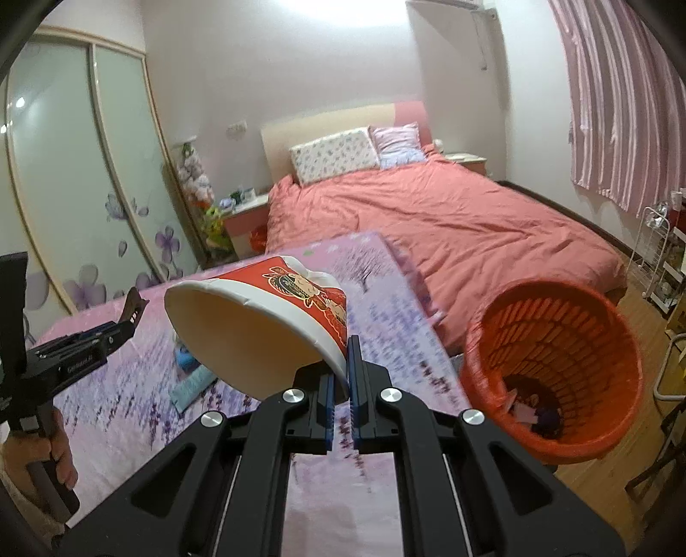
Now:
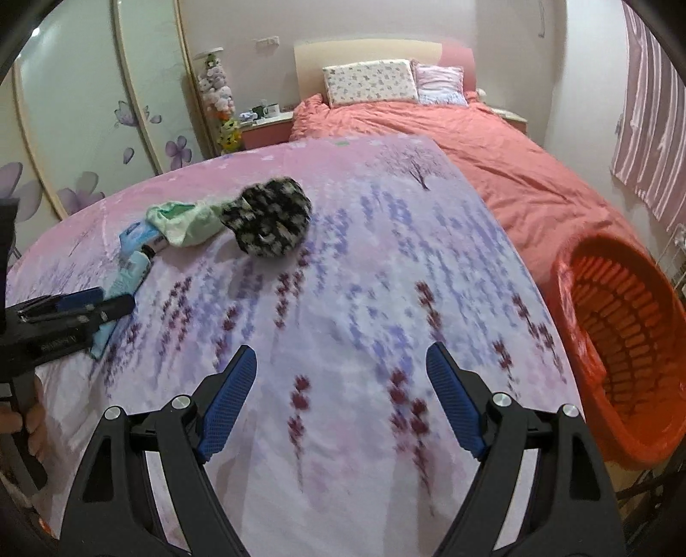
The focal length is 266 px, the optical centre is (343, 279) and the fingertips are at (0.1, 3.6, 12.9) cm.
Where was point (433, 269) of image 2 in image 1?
[365, 355]
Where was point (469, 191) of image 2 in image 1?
[399, 285]
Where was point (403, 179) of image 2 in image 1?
[350, 284]
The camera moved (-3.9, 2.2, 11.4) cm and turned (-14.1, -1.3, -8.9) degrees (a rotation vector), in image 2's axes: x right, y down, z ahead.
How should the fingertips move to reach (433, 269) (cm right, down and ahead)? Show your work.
Same point in image 1: (365, 355)
Lens distortion: small
Corrected for the turn = (365, 355) rotated by (14.1, 1.3, 8.9) degrees = (363, 291)
Shift in x = 363 − 433 = -70 px
Pixels from centre = 363 − 343 = 20 px
Depth = (focal length × move right − pixels from centre × move ahead) / shift = (266 × (-3.9) − 20 × 11.4) / (-70) = (-1037.4 − 228) / (-70) = -1265.4 / (-70) = 18.1 cm
Right of the camera ≈ 6.4 cm
Down from the camera ≈ -0.7 cm
From the fingertips = (right, down, depth) − fingertips = (6.4, -0.7, 18.1) − (0.1, 3.6, 12.9) = (6.3, -4.3, 5.2) cm
Would closing now pinch that exact spot? no
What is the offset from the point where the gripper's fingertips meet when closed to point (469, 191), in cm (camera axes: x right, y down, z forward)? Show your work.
Same point in image 1: (399, 285)
Lens distortion: too large to triangulate
Depth by eye ≈ 24.3 cm
Right of the camera ≈ 13.1 cm
Down from the camera ≈ -9.2 cm
From the fingertips = (right, down, depth) − fingertips = (13.1, -9.2, 24.3) − (0.1, 3.6, 12.9) = (13.0, -12.8, 11.4) cm
Would closing now pinch that exact spot? no
